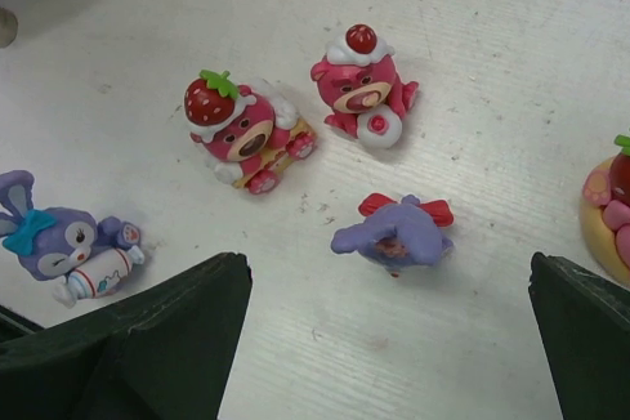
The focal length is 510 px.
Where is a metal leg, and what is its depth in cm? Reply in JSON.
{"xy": [3, 28], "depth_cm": 31.5}
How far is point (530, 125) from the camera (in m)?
0.256
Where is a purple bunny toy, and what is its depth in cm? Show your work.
Location: (401, 235)
Edges: (337, 233), (446, 237)
Size in the image = √((446 − 337)² + (237 − 233)²) = 109 px
Actual size ≈ 3.9 cm
Distance from the camera = focal length × actual size / size in the image = 510 × 3.9 / 109 = 18.2 cm
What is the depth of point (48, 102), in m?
0.310
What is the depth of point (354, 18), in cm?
28.5
